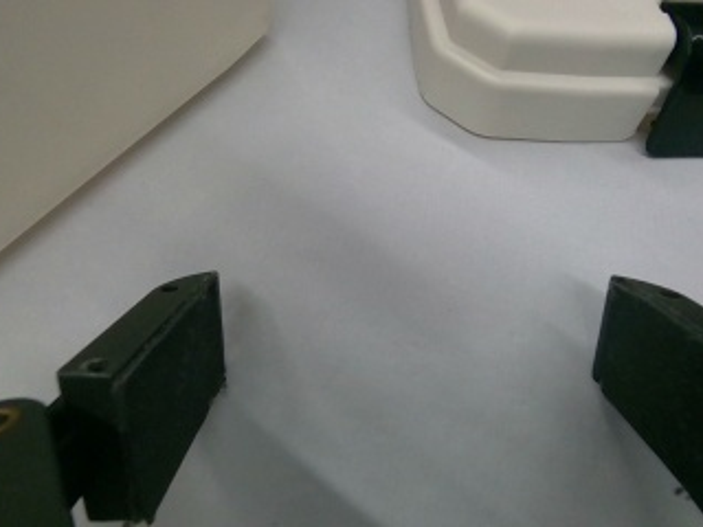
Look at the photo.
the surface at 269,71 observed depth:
0.145m
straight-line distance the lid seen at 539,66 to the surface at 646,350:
0.074m
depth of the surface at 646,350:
0.074m
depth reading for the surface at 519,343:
0.105m
